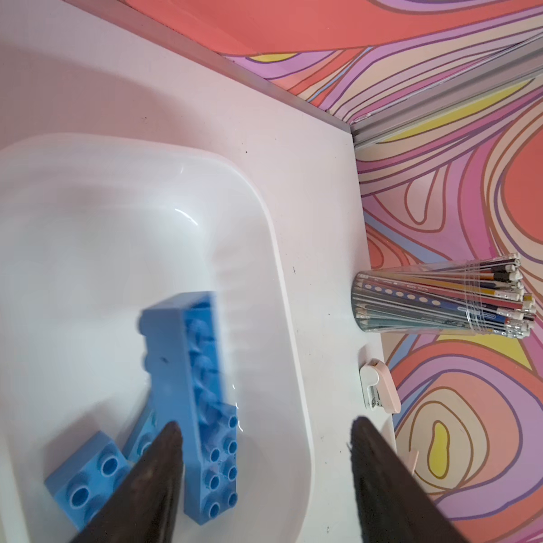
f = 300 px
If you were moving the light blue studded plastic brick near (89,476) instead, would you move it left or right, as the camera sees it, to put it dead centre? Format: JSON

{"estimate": "right"}

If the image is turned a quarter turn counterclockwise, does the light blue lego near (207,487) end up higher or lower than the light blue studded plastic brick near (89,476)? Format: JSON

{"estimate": "higher"}

